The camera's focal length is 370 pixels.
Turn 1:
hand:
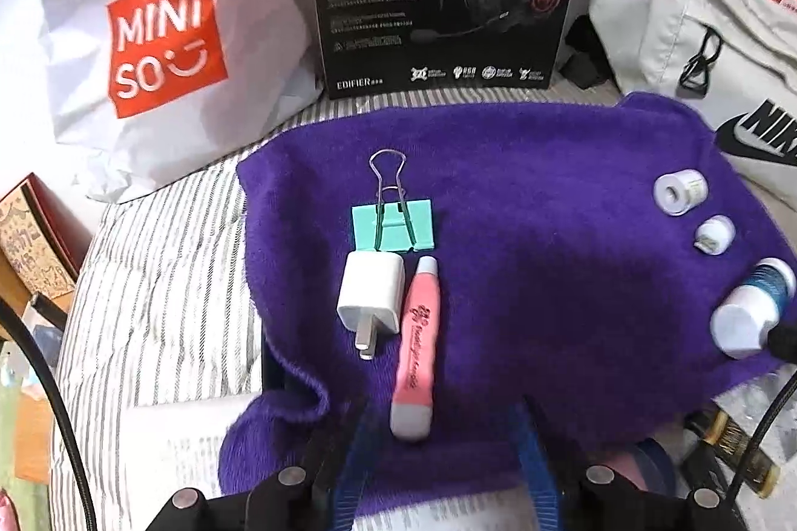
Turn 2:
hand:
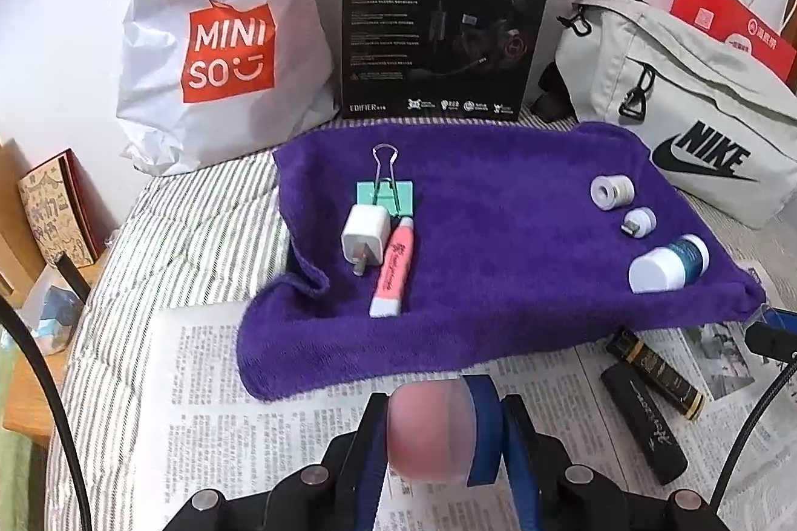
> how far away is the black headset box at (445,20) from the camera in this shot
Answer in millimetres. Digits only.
292
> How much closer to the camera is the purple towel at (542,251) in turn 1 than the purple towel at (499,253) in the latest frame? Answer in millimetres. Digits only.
57
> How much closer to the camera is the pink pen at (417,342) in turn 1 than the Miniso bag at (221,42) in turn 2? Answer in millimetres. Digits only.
40
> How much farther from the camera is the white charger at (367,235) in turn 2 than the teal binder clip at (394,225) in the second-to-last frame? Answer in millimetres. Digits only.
31
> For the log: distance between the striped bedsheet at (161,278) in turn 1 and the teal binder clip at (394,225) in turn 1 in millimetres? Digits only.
161
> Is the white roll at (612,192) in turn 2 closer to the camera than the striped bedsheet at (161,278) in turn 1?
No
